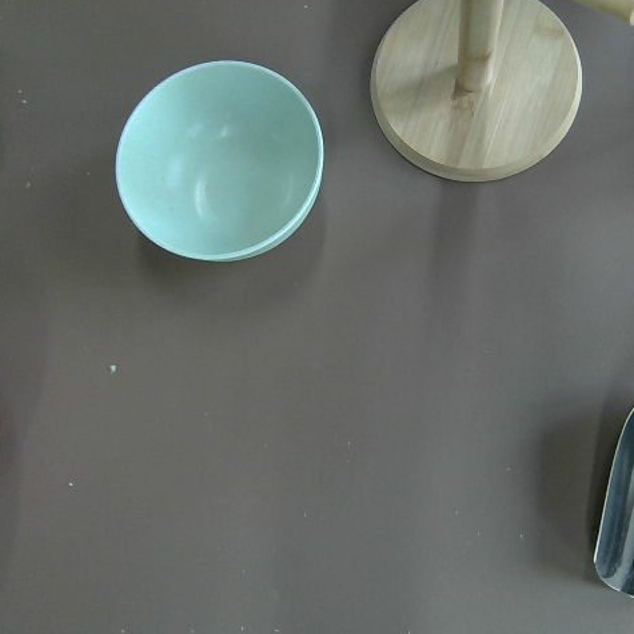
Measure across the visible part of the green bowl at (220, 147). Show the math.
Physical size ≈ 13.3 cm
Edges: (116, 160), (322, 160)
Size in the image = 322 − 116 = 206 px
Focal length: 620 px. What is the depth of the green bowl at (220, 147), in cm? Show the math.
Distance = focal length × physical size / size in the image = 620 × 13.3 / 206 = 40.0 cm
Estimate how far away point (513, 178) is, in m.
0.435
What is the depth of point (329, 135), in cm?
45.0
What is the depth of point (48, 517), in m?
0.414
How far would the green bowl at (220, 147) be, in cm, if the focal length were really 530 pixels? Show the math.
Distance = focal length × physical size / size in the image = 530 × 13.3 / 206 = 34.2 cm
